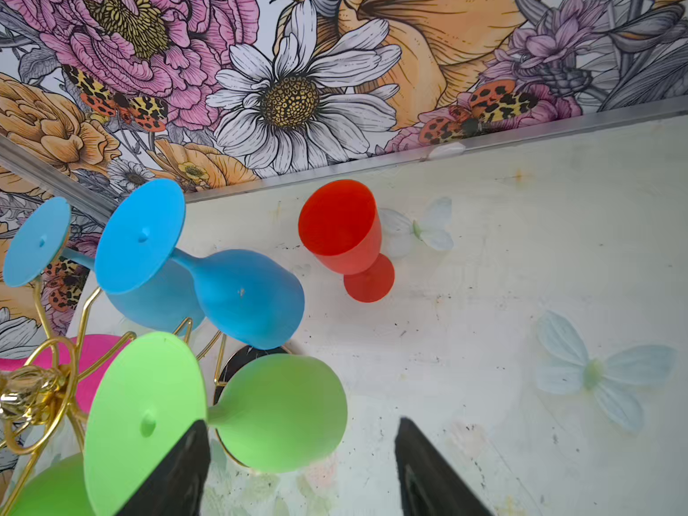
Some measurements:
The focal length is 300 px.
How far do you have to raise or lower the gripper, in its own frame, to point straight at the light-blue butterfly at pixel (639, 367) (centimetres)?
down: 12.9
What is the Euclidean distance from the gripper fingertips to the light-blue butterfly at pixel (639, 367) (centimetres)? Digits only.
39.4
